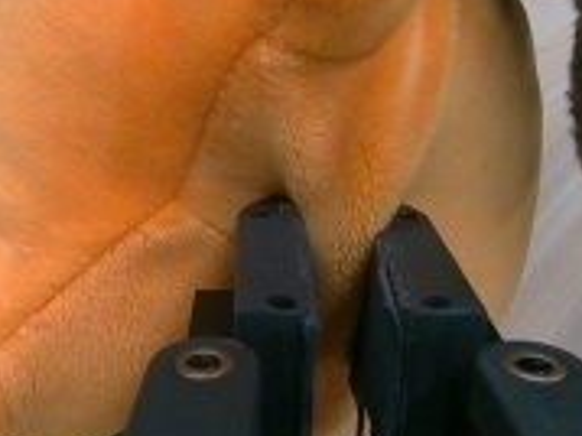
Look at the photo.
Measured from the camera, the orange plush @ <229, 109> is 94 millimetres away.
The camera's distance to pixel <404, 209> comes out to 105 millimetres.
Measured from the camera, pixel <11, 177> is 115 millimetres away.
